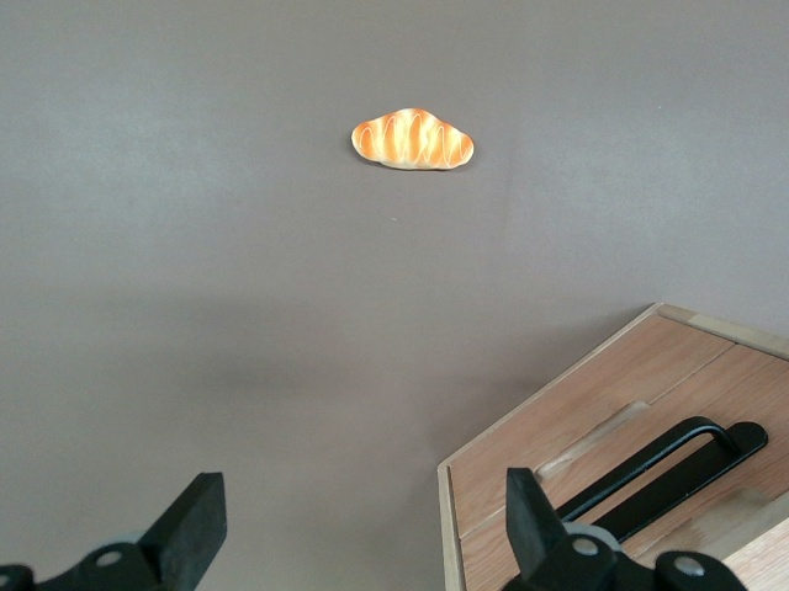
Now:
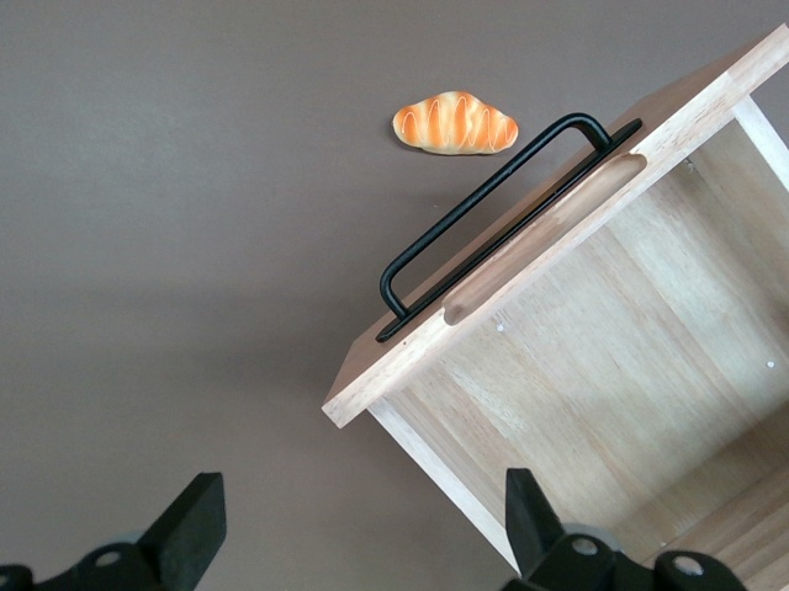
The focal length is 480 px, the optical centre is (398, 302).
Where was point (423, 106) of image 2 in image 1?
[380, 122]
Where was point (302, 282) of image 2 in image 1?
[263, 289]
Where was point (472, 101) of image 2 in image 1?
[428, 118]
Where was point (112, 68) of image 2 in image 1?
[86, 79]
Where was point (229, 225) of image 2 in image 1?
[194, 232]
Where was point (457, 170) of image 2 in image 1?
[414, 184]
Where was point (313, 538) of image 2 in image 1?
[269, 542]
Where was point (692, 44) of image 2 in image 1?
[643, 68]
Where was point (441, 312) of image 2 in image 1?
moved
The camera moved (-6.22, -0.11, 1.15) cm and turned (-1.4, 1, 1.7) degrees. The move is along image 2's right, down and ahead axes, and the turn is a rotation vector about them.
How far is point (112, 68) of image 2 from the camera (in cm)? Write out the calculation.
In image 1: (86, 79)
Lens distortion: small
Without the rotation = (86, 79) rotated by (1.4, -1, -1.7) degrees = (63, 72)
Parallax in x = 63 - 112 = -49 px
Pixels from centre = 63 - 398 = -335 px
Depth = (focal length * move right - pixels from centre * move ahead) / parallax = (480 * (-6.22) - (-335) * 1.15) / (-49) = (-2985.6 - (-385.25)) / (-49) = -2600.35 / (-49) = 53.1 cm
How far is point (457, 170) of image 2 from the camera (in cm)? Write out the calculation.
In image 1: (414, 184)
Lens distortion: small
Without the rotation = (414, 184) rotated by (1.4, -1, -1.7) degrees = (402, 171)
Parallax in x = 402 - 457 = -55 px
Pixels from centre = 402 - 398 = 4 px
Depth = (focal length * move right - pixels from centre * move ahead) / parallax = (480 * (-6.22) - 4 * 1.15) / (-55) = (-2985.6 - 4.6) / (-55) = -2990.2 / (-55) = 54.4 cm
